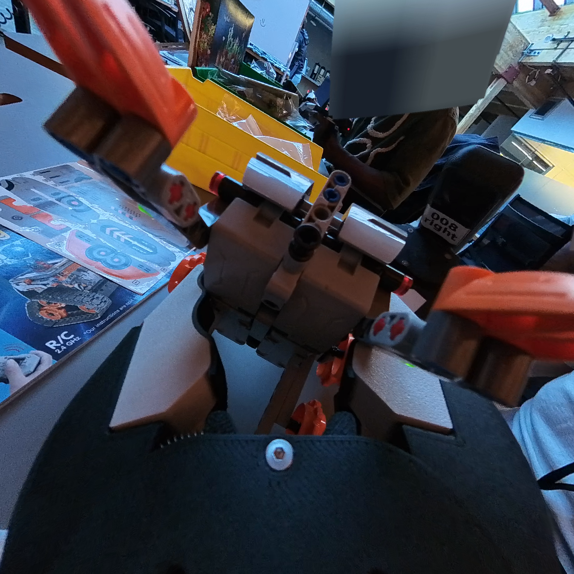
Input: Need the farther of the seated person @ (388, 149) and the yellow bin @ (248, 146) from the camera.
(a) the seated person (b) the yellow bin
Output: a
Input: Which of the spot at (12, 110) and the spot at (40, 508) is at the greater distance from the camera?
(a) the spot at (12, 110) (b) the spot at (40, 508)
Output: a
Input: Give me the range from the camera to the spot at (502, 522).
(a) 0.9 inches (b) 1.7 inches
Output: b
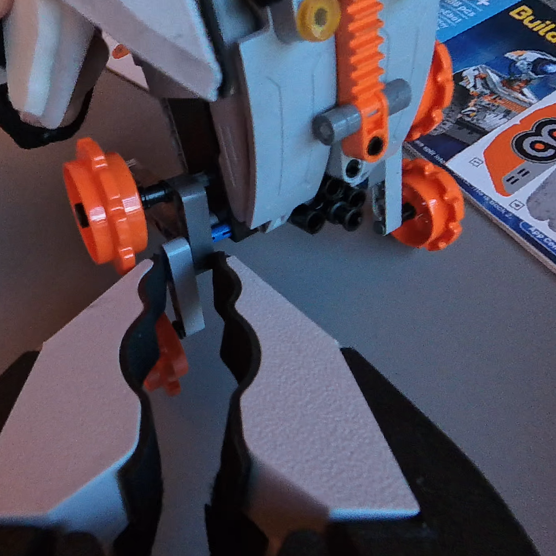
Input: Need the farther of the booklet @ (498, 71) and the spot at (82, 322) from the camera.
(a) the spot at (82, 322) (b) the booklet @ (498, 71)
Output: b
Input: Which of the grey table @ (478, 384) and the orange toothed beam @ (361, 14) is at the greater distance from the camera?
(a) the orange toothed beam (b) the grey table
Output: b
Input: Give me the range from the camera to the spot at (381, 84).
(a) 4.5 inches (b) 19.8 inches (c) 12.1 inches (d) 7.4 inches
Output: a
